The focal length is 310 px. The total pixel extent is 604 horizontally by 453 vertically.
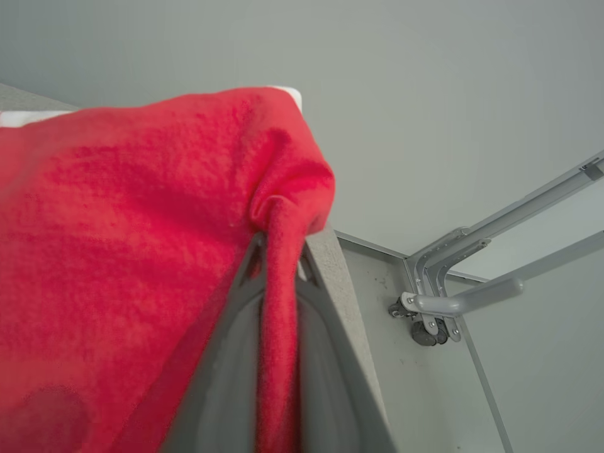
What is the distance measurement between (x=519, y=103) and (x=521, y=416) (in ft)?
2.062

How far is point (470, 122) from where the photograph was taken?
51.9 centimetres

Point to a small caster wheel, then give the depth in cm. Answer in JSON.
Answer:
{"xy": [423, 336], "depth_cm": 76.7}

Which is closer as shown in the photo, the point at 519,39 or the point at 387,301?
the point at 519,39

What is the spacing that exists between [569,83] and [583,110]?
76mm

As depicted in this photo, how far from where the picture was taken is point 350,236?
0.763 meters

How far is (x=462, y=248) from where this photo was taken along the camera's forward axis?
0.790m

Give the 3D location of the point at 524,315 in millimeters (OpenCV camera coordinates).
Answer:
(496, 199, 705)

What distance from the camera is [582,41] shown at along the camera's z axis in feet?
1.382

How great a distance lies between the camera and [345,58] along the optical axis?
41.4 centimetres

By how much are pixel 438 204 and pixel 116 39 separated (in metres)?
0.648

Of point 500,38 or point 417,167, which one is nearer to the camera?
point 500,38

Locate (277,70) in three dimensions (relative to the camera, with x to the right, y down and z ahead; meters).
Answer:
(-0.033, -0.215, 0.417)

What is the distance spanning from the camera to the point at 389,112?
0.490m

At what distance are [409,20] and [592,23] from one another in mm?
250

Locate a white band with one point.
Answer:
[15,118]

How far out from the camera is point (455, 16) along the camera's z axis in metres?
0.385

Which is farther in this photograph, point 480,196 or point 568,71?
point 480,196

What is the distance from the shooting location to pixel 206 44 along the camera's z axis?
0.378 metres
